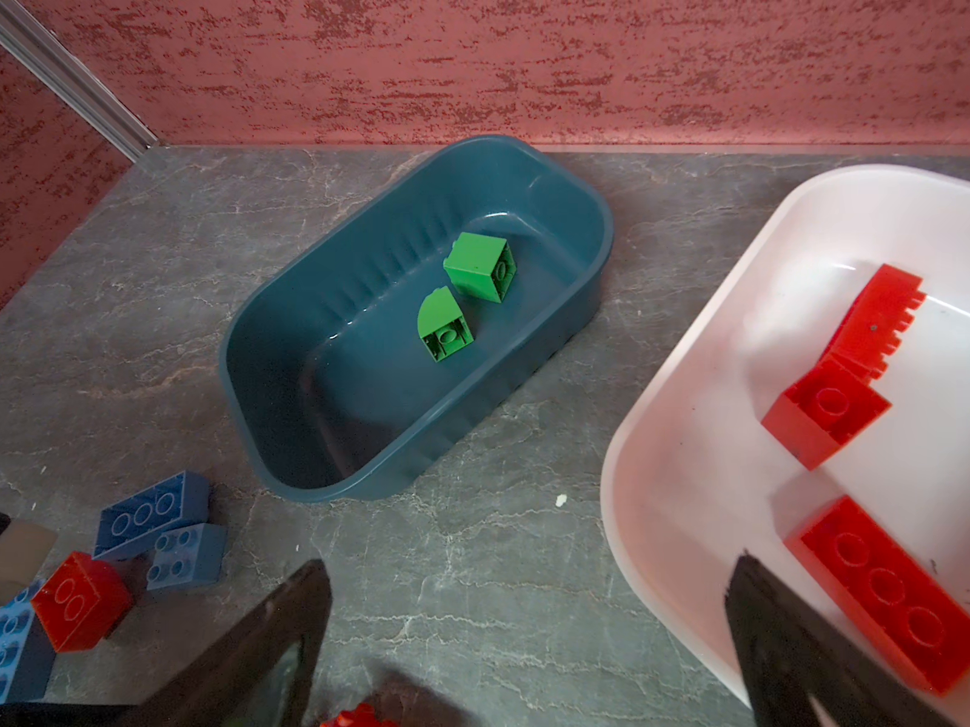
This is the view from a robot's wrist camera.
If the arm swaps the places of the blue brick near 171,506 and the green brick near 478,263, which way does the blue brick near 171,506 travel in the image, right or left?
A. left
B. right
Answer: B
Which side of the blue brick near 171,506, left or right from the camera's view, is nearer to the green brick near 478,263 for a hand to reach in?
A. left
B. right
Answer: B
